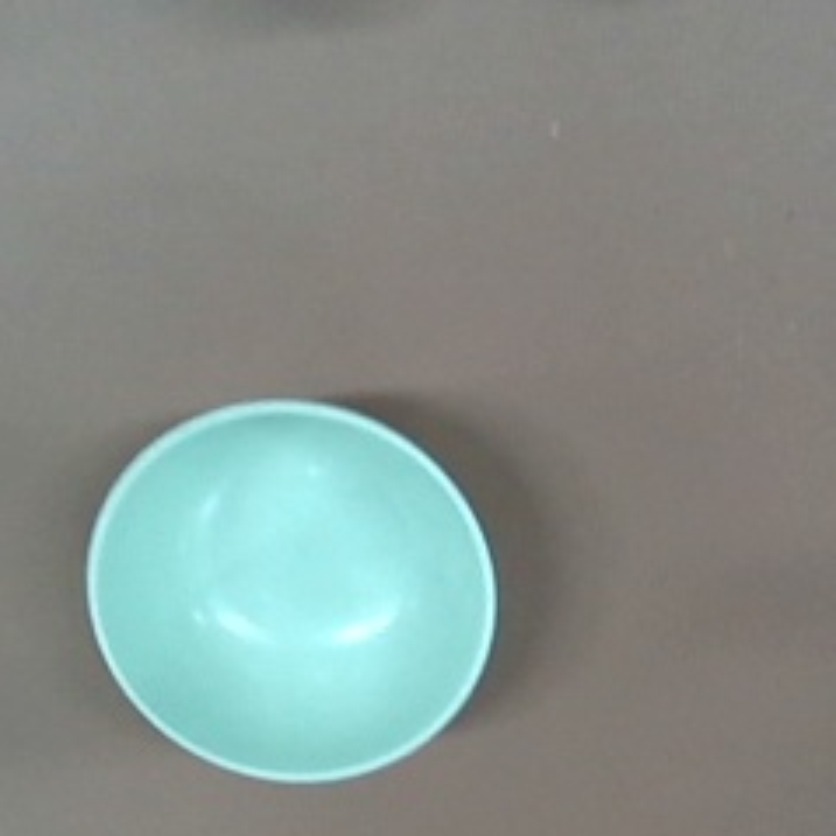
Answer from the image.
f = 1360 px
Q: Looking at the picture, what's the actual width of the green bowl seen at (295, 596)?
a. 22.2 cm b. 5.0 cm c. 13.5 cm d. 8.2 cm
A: c
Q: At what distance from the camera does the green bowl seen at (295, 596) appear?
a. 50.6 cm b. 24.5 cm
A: a
